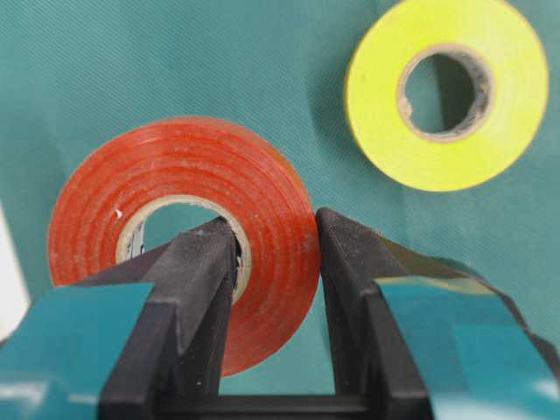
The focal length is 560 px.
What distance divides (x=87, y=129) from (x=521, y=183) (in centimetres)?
18.7

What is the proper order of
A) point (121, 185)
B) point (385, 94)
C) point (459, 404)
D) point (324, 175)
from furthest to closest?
point (324, 175)
point (385, 94)
point (121, 185)
point (459, 404)

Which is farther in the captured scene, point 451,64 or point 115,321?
point 451,64

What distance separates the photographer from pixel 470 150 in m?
0.22

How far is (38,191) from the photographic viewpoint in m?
0.24

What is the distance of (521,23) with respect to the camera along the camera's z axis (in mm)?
207

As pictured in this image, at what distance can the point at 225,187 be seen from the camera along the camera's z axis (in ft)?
0.43

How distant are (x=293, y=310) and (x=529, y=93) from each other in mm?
136

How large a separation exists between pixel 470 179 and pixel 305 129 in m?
0.07

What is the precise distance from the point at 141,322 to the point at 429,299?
44 millimetres

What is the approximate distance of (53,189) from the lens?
0.24m

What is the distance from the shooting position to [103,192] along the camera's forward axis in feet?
0.43

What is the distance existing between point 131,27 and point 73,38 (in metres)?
0.03

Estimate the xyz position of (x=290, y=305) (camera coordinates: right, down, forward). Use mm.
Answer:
(4, 25, 140)

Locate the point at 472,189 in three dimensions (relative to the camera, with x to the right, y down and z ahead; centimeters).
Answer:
(8.5, -0.7, 23.7)

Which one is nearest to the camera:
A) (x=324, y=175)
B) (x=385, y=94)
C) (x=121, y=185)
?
(x=121, y=185)

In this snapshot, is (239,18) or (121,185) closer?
(121,185)

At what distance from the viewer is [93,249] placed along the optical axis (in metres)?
0.14

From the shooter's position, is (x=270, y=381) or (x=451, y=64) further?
(x=270, y=381)

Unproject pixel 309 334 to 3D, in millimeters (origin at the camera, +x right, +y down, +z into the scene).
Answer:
(17, 59, 253)

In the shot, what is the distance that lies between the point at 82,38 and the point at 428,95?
146mm

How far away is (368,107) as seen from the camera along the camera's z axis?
0.21 m

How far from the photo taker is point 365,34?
0.23 metres
